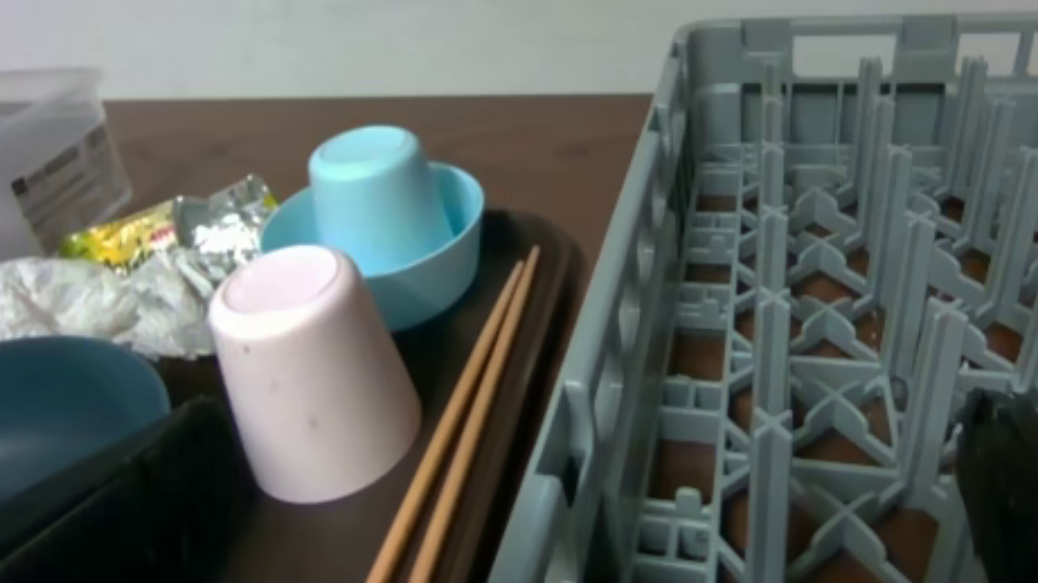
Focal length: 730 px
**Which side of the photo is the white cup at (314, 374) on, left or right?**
Left.

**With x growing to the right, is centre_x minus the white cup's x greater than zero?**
Yes.

